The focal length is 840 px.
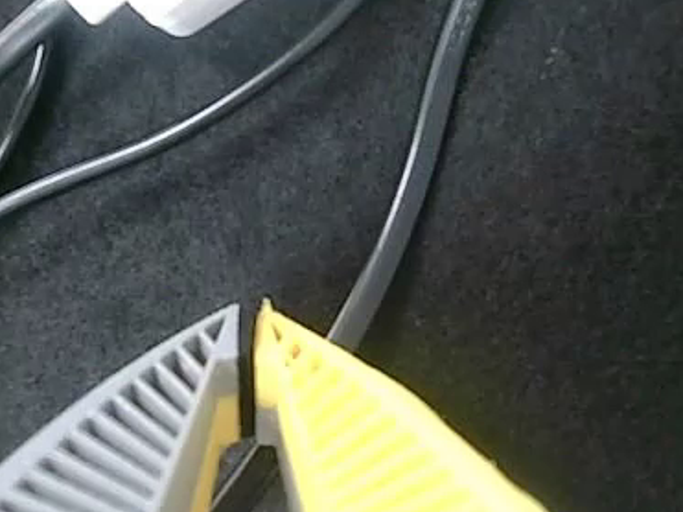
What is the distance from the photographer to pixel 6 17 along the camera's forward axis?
0.136m

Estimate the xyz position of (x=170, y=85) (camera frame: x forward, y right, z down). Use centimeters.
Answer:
(13.3, -2.8, -2.8)

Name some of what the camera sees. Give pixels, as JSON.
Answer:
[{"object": "black cord", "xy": [455, 63]}]

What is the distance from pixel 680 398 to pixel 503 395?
0.081 feet

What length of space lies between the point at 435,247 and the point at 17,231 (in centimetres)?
6.9

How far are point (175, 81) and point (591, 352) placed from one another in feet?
0.252

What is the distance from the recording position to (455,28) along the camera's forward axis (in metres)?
0.126

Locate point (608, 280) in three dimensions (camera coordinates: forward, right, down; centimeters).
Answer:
(12.7, 3.9, 0.4)

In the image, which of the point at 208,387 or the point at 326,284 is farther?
the point at 326,284

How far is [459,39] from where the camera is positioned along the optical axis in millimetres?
127

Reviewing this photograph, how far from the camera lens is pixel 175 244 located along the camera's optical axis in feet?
0.440

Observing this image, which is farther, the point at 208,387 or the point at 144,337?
the point at 144,337

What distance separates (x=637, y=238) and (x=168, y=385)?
0.071m

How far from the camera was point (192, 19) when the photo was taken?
0.119 meters

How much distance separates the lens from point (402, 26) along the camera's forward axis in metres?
0.129

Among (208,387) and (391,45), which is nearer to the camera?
(208,387)

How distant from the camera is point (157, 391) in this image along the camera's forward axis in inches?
4.28

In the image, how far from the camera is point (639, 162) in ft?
0.414
